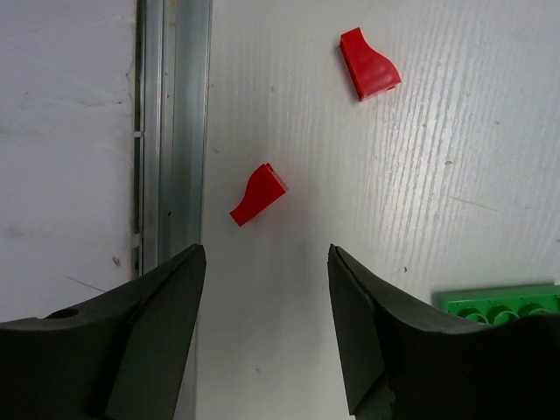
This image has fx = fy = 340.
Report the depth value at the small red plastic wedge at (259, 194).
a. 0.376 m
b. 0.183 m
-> b.
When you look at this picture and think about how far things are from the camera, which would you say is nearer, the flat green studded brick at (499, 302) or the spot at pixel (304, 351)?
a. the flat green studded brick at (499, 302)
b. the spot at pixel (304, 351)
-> a.
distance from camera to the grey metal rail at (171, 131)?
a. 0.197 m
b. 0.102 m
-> a.
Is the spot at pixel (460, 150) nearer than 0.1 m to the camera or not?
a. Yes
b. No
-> b.
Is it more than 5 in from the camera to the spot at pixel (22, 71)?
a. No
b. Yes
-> b.
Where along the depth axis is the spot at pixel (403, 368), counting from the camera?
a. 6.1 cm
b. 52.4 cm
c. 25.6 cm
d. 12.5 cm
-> a.
